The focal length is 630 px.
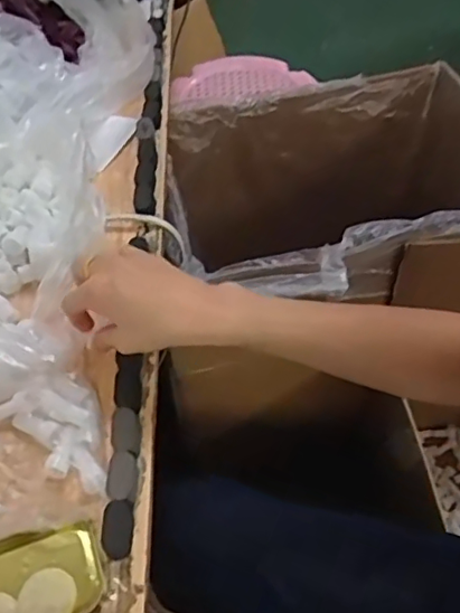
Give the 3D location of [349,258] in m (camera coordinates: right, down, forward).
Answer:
(0.146, -0.058, 0.769)

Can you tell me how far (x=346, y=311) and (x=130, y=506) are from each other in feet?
0.703

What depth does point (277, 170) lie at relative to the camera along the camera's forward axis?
3.353ft

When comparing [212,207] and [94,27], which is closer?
[94,27]

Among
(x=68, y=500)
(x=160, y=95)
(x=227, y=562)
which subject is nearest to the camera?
(x=68, y=500)

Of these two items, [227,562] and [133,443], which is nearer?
[133,443]

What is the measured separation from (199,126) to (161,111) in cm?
18.1

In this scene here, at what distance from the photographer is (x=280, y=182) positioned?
1.042 metres

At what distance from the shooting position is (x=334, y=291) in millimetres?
715

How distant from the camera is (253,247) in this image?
44.02 inches

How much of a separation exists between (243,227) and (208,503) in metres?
0.602

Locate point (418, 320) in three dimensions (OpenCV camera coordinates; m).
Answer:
(0.141, 0.010, 0.469)

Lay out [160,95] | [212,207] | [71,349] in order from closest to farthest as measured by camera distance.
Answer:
[71,349] < [160,95] < [212,207]

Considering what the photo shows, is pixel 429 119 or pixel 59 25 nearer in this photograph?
pixel 59 25

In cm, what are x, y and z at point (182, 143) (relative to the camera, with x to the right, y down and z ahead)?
(-7.0, -24.4, 95.2)

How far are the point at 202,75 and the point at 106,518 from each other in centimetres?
96.4

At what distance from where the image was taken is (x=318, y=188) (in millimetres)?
1062

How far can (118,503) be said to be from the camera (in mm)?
460

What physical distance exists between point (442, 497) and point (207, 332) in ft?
2.587

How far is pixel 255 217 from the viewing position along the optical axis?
1.084 meters

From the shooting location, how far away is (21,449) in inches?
20.03

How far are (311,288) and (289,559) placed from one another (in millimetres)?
294

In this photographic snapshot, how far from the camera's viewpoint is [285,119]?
3.145 feet
